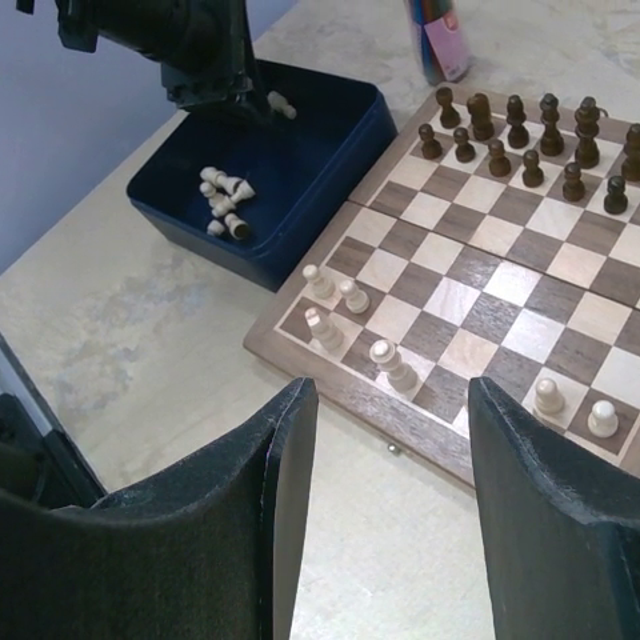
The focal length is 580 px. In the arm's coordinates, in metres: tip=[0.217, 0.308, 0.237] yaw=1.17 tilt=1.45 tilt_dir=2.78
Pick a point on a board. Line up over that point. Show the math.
Board: at (530, 287)
Spot straight below the gripper: (513, 551)
Gap right in the image ≈ 0.032 m
Gap up in the image ≈ 0.159 m
Image right, in the arm's axes = (cos(yaw), sin(yaw)) = (cos(1.17), sin(1.17)) = (0.390, 0.921)
Image up, in the arm's axes = (-sin(yaw), cos(yaw)) = (-0.921, 0.390)
Move = gap right * image right + gap up * image up = 0.032 * (0.390, 0.921) + 0.159 * (-0.921, 0.390) = (-0.134, 0.091) m
Target = tip + move = (0.217, 0.308) + (-0.134, 0.091) = (0.083, 0.399) m
Length of the move = sqrt((-0.134)^2 + 0.091^2) = 0.162 m
Lined up before the move (within 0.02 m)? 0.162 >= 0.02, so no
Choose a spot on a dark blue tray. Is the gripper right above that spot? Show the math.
Dark blue tray: at (306, 156)
Spot straight below the gripper: (513, 551)
Gap right in the image ≈ -0.154 m
Gap up in the image ≈ 0.357 m
Image right, in the arm's axes = (cos(yaw), sin(yaw)) = (cos(1.17), sin(1.17)) = (0.390, 0.921)
Image up, in the arm's axes = (-sin(yaw), cos(yaw)) = (-0.921, 0.390)
Move = gap right * image right + gap up * image up = -0.154 * (0.390, 0.921) + 0.357 * (-0.921, 0.390) = (-0.389, -0.003) m
Target = tip + move = (0.217, 0.308) + (-0.389, -0.003) = (-0.172, 0.305) m
Length of the move = sqrt((-0.389)^2 + (-0.003)^2) = 0.389 m
Lined up (within 0.02 m)? 0.389 >= 0.02, so no
